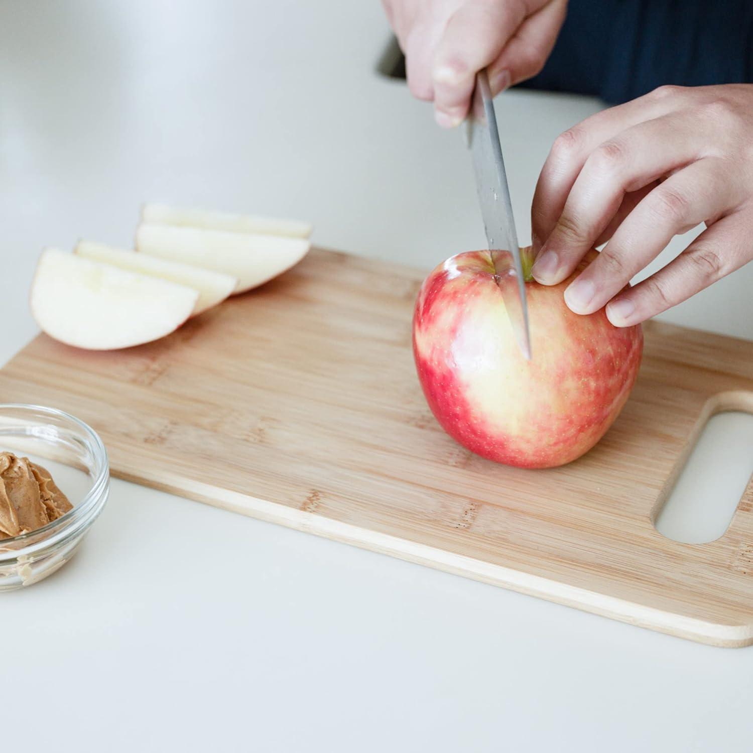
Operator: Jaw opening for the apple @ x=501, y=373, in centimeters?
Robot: Approximately 8.1 cm
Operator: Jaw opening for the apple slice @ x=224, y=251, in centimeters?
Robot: Approximately 2.6 cm
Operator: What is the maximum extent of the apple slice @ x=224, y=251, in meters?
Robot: Approximately 0.073 m
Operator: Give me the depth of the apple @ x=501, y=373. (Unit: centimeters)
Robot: Approximately 51.1 cm
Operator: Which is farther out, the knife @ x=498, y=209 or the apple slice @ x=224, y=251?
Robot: The apple slice
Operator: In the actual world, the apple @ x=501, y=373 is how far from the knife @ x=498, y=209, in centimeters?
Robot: Approximately 5.8 cm
